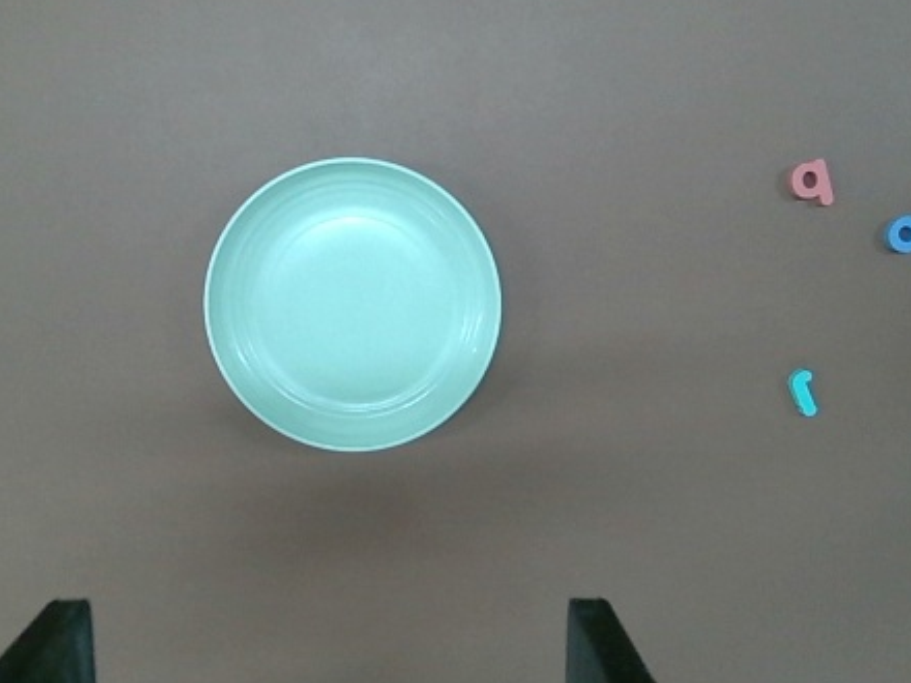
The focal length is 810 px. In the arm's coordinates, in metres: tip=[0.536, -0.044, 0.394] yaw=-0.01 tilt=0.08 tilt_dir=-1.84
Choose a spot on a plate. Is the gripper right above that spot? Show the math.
Plate: at (350, 303)
Where the gripper would land: (379, 310)
Gap right in the picture ≈ -0.020 m
Gap up in the picture ≈ 0.006 m
Picture right, in the arm's axes = (cos(yaw), sin(yaw)) = (cos(-0.01), sin(-0.01)) = (1.000, -0.010)
Picture up, in the arm's axes = (-sin(yaw), cos(yaw)) = (0.010, 1.000)
Move = gap right × picture right + gap up × picture up = -0.020 × (1.000, -0.010) + 0.006 × (0.010, 1.000) = (-0.020, 0.006) m
Goal = tip + move = (0.536, -0.044) + (-0.020, 0.006) = (0.516, -0.038) m
Length of the move = √((-0.020)² + 0.006²) = 0.021 m
Lined up (within 0.02 m)? 0.021 ≥ 0.02, so no
